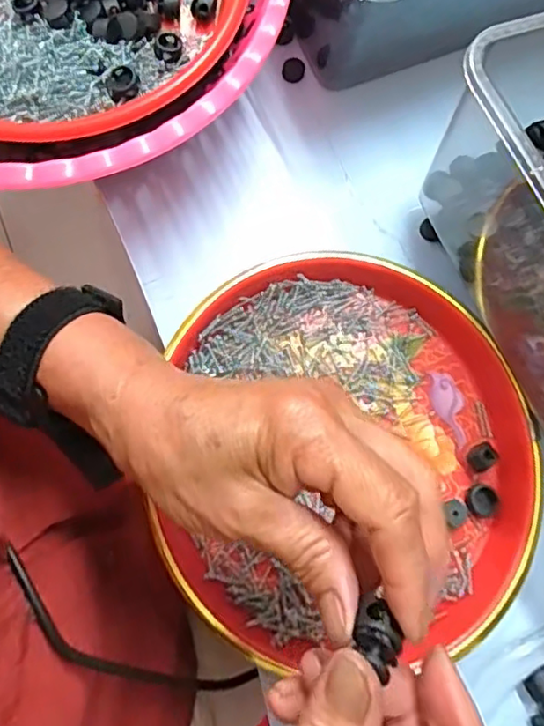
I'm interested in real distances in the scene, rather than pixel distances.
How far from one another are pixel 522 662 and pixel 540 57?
384 mm

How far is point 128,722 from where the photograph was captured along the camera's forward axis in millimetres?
409

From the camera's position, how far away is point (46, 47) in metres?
0.31

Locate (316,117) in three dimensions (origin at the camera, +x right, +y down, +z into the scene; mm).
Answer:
(34, -194, 418)

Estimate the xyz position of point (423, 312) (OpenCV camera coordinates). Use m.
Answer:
(0.098, -0.044, 0.395)

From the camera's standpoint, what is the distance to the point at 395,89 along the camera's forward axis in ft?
1.38

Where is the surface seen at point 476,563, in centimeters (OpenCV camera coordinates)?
(11.2, 9.6, 38.0)

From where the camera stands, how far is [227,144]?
405 mm

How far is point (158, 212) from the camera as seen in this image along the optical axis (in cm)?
40.3

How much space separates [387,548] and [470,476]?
0.19 meters

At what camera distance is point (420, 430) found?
1.280 ft

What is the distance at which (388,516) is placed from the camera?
0.21 metres

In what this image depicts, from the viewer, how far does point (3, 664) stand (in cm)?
29.5

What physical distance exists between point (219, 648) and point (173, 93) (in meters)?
0.34

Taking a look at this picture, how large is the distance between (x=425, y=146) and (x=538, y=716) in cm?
33.5

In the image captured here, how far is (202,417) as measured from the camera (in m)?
0.22
